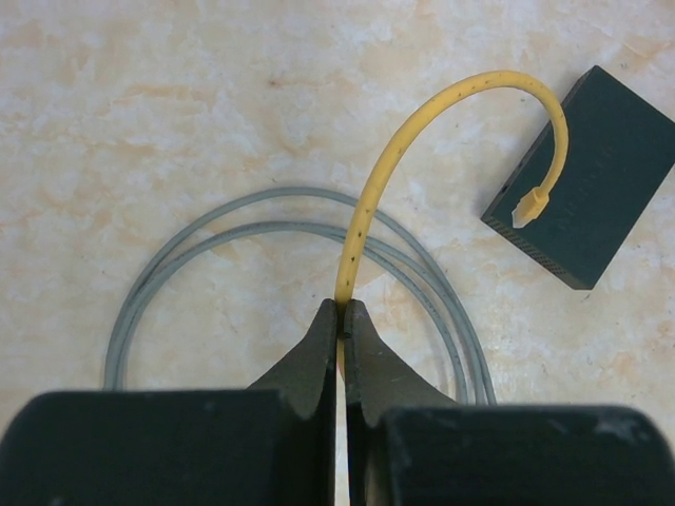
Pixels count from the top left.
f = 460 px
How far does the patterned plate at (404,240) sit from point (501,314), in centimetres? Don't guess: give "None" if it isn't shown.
None

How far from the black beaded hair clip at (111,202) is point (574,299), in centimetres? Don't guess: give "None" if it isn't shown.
None

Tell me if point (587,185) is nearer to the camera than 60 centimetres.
Yes

